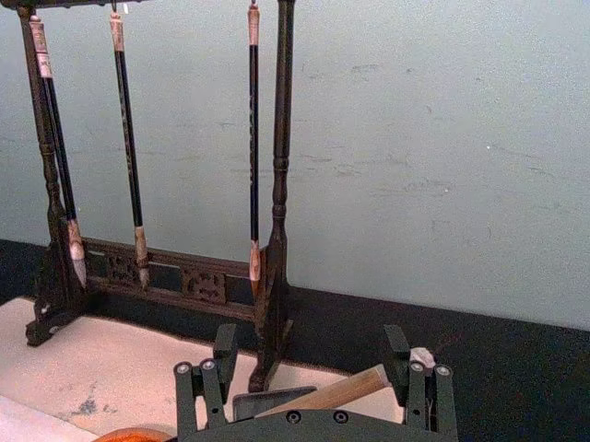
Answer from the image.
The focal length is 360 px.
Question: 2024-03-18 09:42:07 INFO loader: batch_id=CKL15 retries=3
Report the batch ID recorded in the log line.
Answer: CKL15

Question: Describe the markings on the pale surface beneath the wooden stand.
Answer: Dark grey smudges

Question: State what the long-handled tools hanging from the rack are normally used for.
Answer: Calligraphy or ink painting

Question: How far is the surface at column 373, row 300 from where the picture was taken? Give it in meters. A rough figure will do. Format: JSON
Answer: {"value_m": 0.48}

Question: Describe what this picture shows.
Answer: Three brushes with dark handles hang from a carved dark wooden stand against a plain pale wall, with a black robotic gripper in the foreground.

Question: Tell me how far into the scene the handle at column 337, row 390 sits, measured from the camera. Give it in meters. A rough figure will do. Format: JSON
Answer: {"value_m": 0.22}

